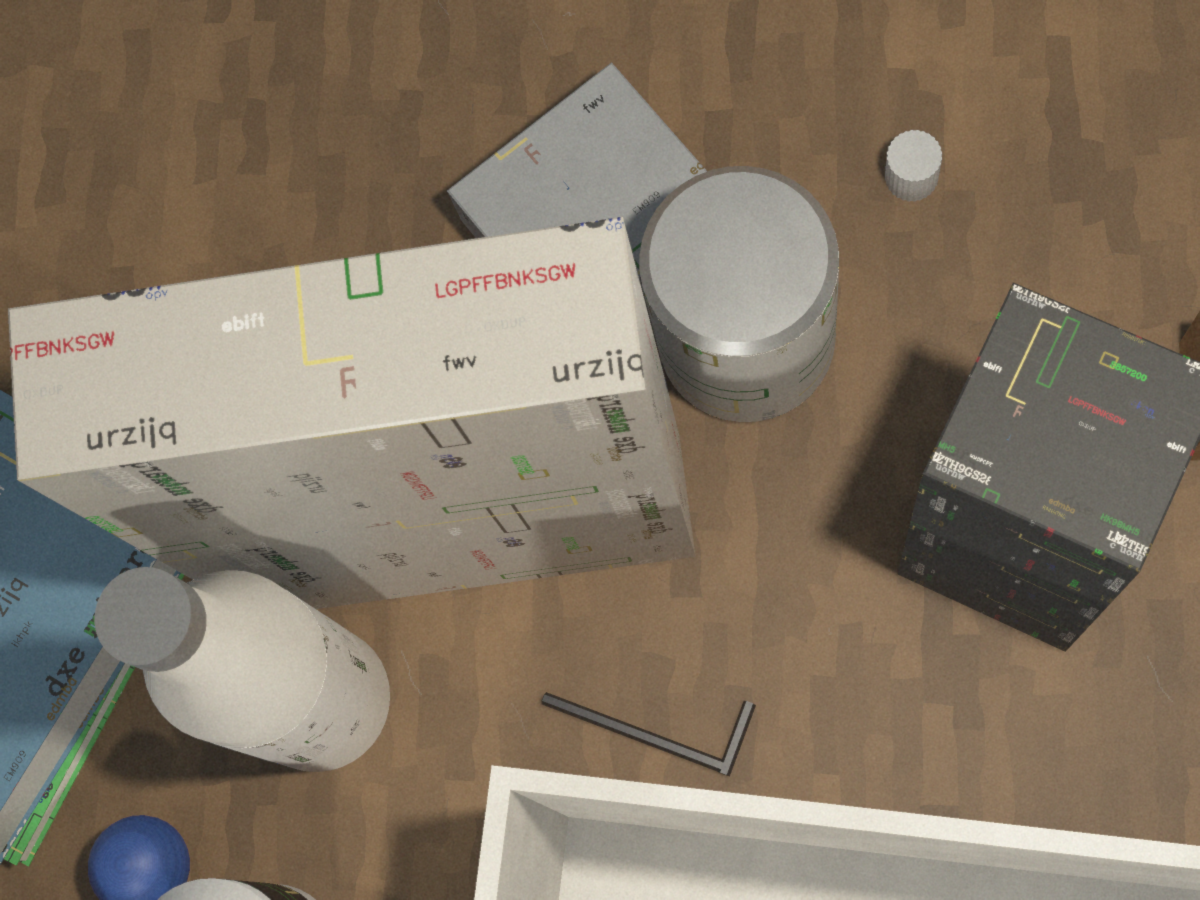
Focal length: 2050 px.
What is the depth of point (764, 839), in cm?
80.9
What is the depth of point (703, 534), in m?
0.84
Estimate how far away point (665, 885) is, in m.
0.81
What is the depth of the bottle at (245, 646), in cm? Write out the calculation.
Real size ≈ 5.9 cm
Endpoints: (214, 743), (268, 579)
Size in pixels = √((268 - 214)² + (743 - 579)²) = 173 px
Distance from the camera = focal length · real size / size in pixels = 2050 · 5.9 / 173 = 69.9 cm
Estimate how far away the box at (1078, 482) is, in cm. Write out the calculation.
Real size ≈ 7.3 cm
Endpoints: (947, 422), (1162, 520)
Size in pixels = √((1162 - 947)² + (520 - 422)²) = 236 px
Distance from the camera = focal length · real size / size in pixels = 2050 · 7.3 / 236 = 63.4 cm
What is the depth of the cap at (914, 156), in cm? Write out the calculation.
Real size ≈ 2.9 cm
Endpoints: (906, 200), (919, 131)
Size in pixels = √((919 - 906)² + (200 - 131)²) = 70 px
Distance from the camera = focal length · real size / size in pixels = 2050 · 2.9 / 70 = 84.9 cm
